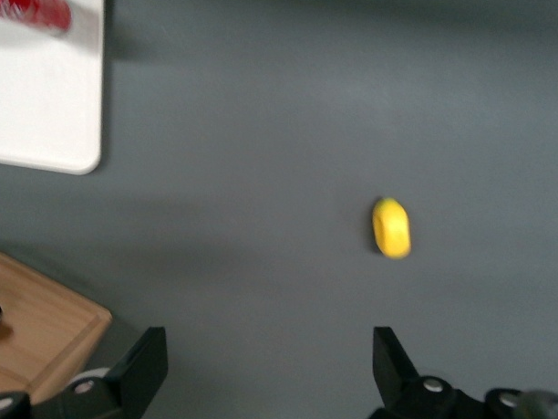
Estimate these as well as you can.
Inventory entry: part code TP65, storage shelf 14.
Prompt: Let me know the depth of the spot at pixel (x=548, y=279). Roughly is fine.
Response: 57 centimetres

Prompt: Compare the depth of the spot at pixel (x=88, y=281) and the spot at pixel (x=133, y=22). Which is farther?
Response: The spot at pixel (x=88, y=281)

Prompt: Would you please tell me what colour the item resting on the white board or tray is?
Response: Red

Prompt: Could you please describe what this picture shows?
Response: A robot gripper's black fingers are above a grey surface with a small yellow object, a white board or tray holding a red item, and a wooden board or tray.

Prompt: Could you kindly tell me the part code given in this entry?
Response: TP65

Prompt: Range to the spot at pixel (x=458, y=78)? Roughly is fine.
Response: 49 centimetres

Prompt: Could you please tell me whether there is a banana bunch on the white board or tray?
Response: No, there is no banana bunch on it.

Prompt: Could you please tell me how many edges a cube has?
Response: A cube has twelve edges.

